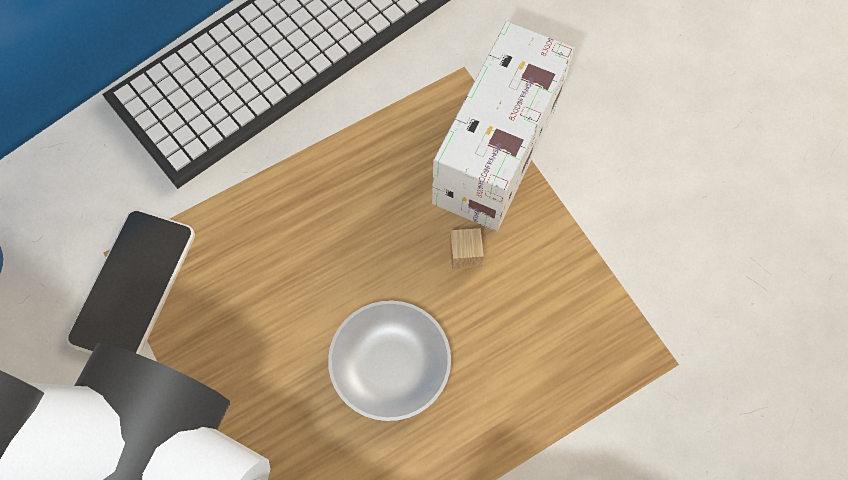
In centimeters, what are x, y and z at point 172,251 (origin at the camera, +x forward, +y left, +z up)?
(82.3, 23.4, -1.1)

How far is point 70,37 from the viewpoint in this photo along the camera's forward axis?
0.895 metres

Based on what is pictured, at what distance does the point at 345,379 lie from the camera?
775 millimetres

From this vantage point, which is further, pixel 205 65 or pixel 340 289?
pixel 205 65

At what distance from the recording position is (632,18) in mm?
933

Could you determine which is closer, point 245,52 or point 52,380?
point 52,380

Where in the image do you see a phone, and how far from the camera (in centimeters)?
[132,283], 81.1 centimeters

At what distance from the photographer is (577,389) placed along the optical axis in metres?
0.784

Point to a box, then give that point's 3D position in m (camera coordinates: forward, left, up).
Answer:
[500,125], at (0.778, -0.067, 0.101)

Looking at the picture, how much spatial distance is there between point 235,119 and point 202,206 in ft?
0.305

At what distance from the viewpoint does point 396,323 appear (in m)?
0.798

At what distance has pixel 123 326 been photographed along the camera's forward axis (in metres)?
0.796

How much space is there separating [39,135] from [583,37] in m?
0.561

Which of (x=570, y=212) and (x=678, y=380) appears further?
(x=570, y=212)

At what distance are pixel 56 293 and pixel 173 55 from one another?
26.3cm

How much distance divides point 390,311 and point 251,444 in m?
0.167

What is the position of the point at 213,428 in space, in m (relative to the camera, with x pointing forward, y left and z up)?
(0.471, 0.112, -0.101)

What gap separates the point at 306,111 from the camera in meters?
0.889

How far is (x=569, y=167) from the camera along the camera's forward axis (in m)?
0.867
